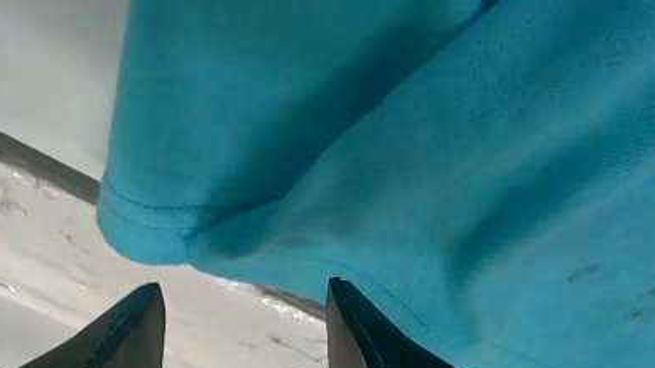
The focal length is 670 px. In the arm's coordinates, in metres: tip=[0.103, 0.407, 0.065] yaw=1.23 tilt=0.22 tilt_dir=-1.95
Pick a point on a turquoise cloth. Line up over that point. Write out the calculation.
Turquoise cloth: at (465, 51)
Where the gripper would land: (262, 232)
Error right in the image ≈ 0.036 m
Error up in the image ≈ 0.054 m
Image right, in the arm's axes = (cos(yaw), sin(yaw)) = (cos(1.23), sin(1.23)) = (0.334, 0.942)
Image up, in the arm's axes = (-sin(yaw), cos(yaw)) = (-0.942, 0.334)
Move = error right * image right + error up * image up = 0.036 * (0.334, 0.942) + 0.054 * (-0.942, 0.334) = (-0.039, 0.052) m
New position = tip + move = (0.103, 0.407) + (-0.039, 0.052) = (0.064, 0.459) m
Distance to move = sqrt((-0.039)^2 + 0.052^2) = 0.065 m
Already lined up (within 0.02 m)? 0.065 >= 0.02, so no
